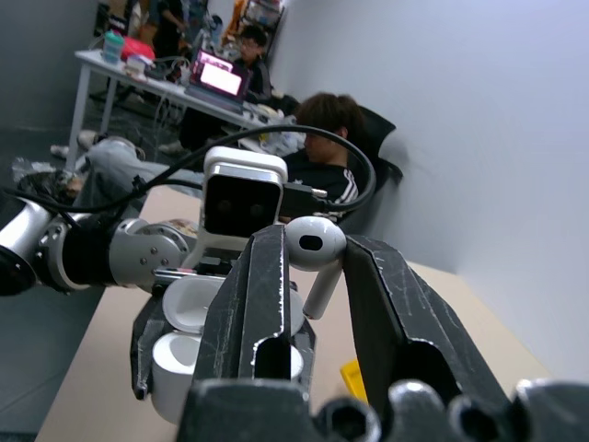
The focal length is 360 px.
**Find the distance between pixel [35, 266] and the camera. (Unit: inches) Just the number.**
11.6

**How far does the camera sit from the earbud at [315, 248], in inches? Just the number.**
3.9

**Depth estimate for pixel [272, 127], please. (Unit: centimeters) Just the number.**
27.0

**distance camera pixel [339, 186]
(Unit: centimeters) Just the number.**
119.3

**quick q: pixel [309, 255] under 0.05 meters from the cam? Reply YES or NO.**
NO

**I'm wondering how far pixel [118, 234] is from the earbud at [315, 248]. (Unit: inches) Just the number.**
9.6

